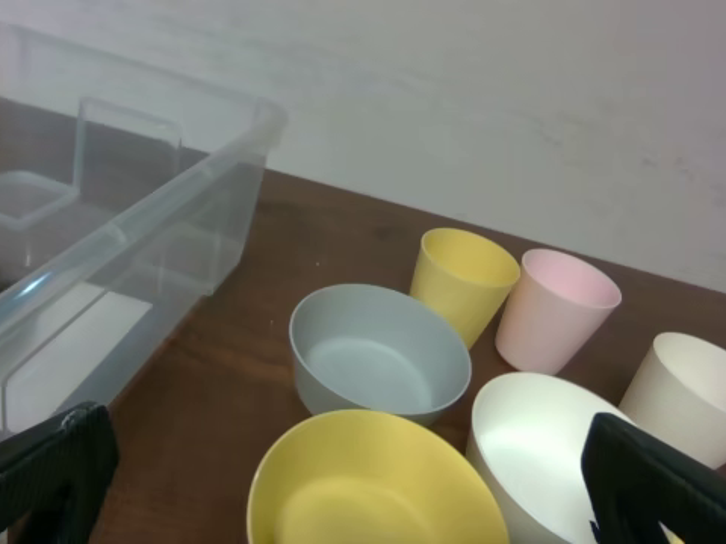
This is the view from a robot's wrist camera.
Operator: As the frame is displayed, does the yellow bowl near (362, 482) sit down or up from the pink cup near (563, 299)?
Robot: down
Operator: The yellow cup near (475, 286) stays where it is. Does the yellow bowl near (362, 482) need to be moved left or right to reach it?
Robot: right
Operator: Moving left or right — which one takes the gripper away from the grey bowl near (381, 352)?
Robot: left
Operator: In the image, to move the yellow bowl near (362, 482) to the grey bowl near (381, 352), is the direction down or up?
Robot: up
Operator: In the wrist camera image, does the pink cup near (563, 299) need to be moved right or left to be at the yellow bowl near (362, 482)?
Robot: left
